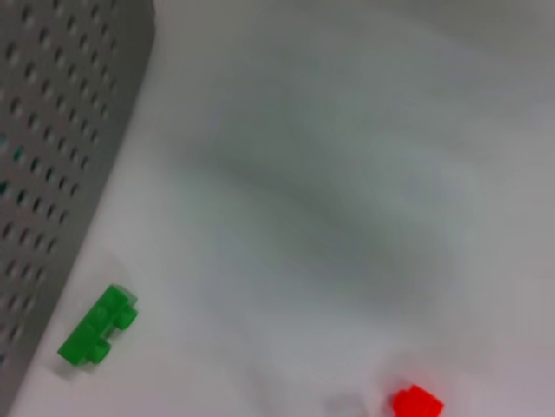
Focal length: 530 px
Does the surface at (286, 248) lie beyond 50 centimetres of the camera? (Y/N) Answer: N
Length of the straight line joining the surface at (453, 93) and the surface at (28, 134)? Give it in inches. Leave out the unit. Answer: 6.9
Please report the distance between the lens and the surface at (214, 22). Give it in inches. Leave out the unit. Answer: 9.6
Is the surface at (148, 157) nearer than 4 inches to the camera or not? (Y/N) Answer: N
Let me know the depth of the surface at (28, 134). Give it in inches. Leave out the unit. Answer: 5.9
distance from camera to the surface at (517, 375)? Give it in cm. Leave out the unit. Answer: 21.4
